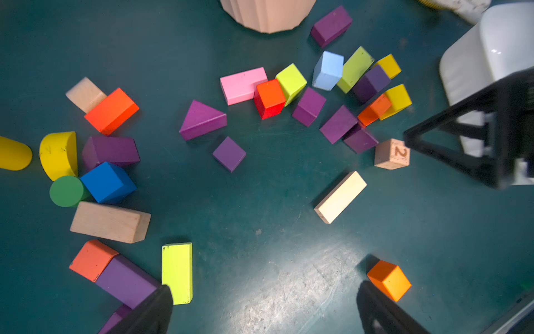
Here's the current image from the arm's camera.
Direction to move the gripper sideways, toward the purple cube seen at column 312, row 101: right.
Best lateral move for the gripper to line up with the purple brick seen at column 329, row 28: right.
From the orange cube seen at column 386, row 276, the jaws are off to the left as seen in the photo.
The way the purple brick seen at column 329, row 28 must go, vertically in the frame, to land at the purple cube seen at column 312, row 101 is down.
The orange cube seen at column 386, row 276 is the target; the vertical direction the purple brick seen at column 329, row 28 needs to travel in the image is down.
